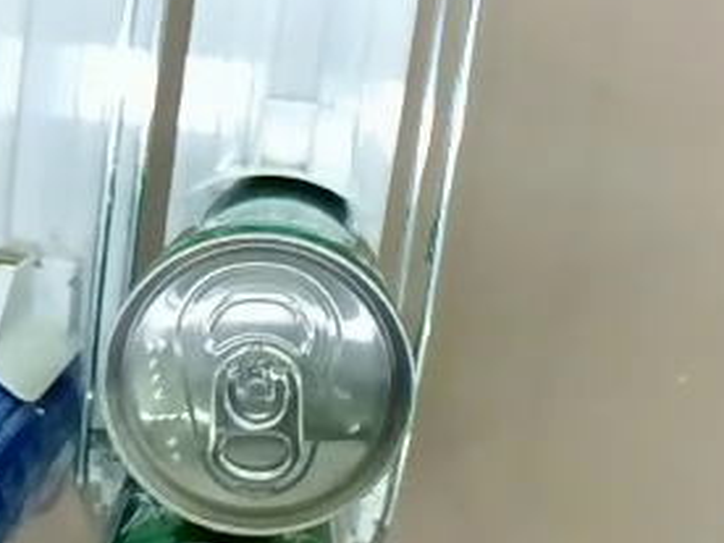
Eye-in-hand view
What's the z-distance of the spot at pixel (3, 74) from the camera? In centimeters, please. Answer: 26.9 centimeters
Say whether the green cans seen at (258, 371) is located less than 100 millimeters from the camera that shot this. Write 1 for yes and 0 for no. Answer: 0
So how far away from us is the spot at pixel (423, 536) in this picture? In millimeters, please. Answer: 313 millimeters
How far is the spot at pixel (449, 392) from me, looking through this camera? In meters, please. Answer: 0.304 meters
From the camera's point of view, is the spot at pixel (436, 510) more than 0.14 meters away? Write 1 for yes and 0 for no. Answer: 1
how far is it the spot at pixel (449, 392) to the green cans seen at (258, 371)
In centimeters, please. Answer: 16.0 centimeters
